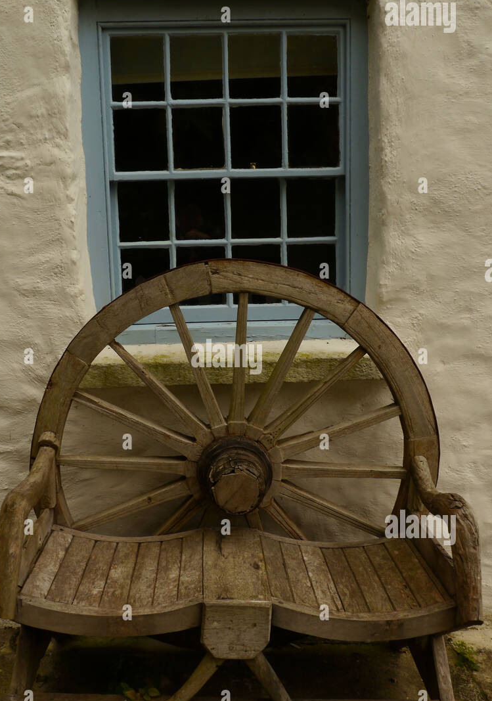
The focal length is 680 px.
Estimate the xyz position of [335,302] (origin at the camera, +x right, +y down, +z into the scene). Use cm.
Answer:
(31, -16, 237)

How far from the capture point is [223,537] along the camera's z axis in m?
2.29

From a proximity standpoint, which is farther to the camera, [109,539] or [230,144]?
[230,144]

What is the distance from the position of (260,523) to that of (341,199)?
4.44 feet

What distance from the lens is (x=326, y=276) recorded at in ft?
9.52

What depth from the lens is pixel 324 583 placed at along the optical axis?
2.14m

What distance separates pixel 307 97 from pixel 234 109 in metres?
0.30

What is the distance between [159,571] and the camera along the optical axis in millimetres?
2149

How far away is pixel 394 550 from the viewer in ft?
7.58

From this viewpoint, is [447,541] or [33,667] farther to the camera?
[447,541]

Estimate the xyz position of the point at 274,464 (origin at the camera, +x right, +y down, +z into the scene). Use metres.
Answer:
(0.10, 0.40, 2.38)

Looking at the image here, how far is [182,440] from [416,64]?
1636 mm

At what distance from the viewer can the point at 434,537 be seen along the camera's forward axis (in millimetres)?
2213

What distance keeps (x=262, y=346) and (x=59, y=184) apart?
0.99m

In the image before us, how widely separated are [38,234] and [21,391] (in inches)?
24.1

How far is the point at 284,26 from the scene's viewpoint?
274 centimetres

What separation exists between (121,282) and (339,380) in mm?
978

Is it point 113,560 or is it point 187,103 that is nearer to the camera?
point 113,560

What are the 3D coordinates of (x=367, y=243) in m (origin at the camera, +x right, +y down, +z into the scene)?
(0.49, -0.43, 2.81)

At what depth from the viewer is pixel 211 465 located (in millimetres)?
2244

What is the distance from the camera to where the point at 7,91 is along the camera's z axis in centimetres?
257
